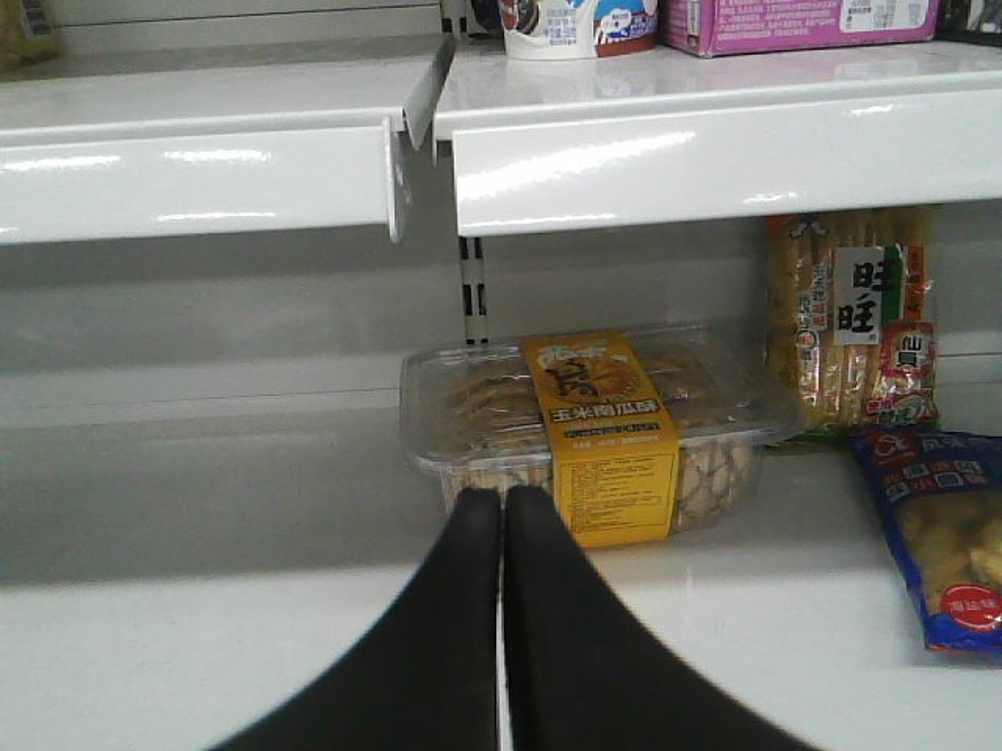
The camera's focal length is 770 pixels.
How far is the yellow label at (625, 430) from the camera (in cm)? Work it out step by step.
Real size ≈ 7.2 cm
Opposite edges: (551, 447), (672, 421)
Size in pixels = sqrt((672 - 551)^2 + (447 - 421)^2) = 124 px
Distance from the camera = focal length * real size / size in pixels = 770 * 7.2 / 124 = 44.7 cm
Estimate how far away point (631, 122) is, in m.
0.205
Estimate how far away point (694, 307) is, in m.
0.627
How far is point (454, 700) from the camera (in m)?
0.065
